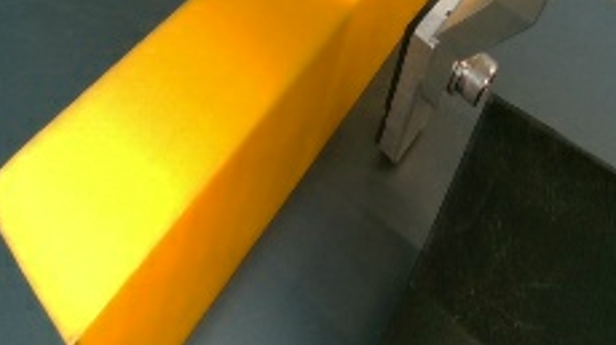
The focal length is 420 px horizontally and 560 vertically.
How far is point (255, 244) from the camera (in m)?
0.120
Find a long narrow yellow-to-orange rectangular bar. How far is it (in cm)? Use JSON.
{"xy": [129, 215], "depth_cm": 8.3}
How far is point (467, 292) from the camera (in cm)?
9.9
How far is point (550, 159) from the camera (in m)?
0.089
